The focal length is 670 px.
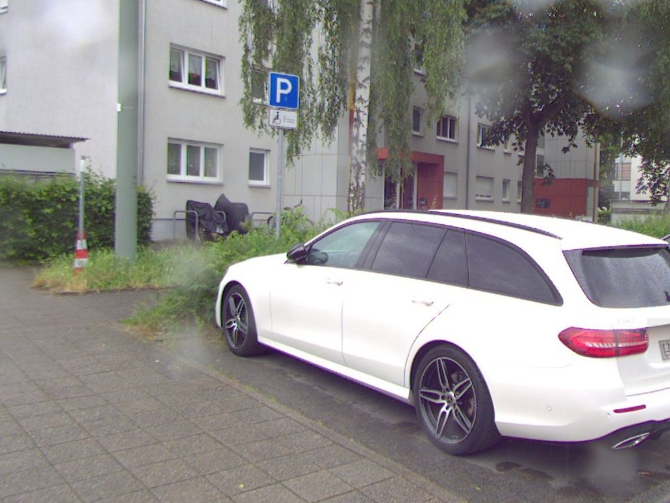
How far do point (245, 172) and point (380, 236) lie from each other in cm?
1738

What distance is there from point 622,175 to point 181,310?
60995 mm

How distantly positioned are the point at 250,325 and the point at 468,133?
92.7ft

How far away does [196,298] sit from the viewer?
7522mm

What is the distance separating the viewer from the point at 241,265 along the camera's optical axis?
22.0ft

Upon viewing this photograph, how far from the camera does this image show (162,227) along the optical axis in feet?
65.1

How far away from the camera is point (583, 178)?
1458 inches

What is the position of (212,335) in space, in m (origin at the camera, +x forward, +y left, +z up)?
(7.27, 1.26, -0.84)

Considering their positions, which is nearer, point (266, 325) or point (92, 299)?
point (266, 325)

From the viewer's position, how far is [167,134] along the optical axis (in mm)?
19794

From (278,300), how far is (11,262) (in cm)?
868

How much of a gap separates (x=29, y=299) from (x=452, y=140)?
2535 cm

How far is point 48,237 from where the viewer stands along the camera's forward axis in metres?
13.3

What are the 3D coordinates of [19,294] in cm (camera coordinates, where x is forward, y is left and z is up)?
(944, 415, -53)

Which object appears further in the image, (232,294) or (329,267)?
(232,294)

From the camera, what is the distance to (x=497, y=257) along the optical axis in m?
4.16

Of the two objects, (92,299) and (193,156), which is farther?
(193,156)

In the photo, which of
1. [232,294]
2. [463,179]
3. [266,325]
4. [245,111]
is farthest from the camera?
[463,179]

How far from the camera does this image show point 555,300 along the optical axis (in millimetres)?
3813

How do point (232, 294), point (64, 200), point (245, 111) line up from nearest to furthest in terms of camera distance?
point (232, 294)
point (245, 111)
point (64, 200)

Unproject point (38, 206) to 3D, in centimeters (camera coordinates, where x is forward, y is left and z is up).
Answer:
(1310, 546, 82)

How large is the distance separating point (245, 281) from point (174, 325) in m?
1.35

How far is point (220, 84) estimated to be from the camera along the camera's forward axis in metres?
21.2
